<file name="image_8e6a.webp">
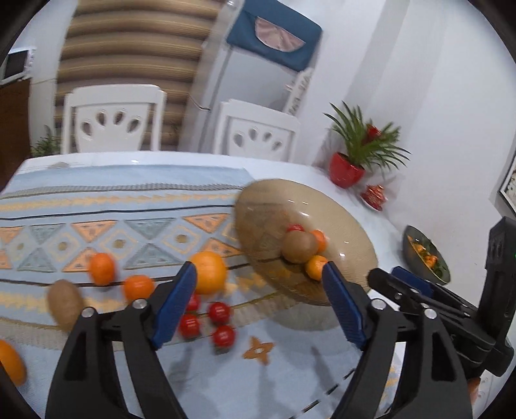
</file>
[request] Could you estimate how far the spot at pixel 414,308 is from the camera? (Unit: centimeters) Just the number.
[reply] 9
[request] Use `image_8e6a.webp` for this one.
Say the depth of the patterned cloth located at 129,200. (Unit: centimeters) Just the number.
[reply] 30
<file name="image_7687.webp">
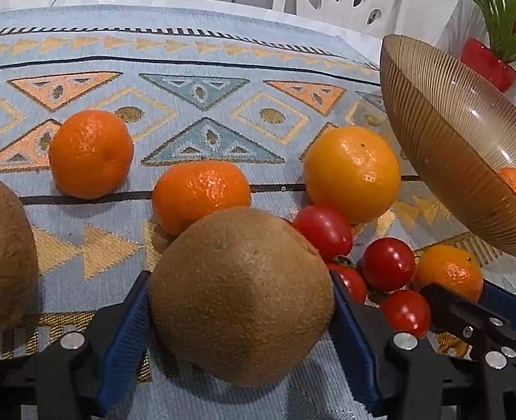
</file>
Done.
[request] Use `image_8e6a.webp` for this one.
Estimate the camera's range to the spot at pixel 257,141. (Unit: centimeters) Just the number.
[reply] 74
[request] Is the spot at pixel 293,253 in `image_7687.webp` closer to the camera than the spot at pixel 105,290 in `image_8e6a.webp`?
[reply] yes
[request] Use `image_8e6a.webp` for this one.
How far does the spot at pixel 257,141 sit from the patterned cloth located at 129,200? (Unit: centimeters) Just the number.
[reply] 56
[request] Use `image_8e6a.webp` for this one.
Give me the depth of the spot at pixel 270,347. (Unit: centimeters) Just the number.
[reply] 21
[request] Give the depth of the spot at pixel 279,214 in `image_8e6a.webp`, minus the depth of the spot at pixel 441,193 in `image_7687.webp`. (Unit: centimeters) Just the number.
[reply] 21
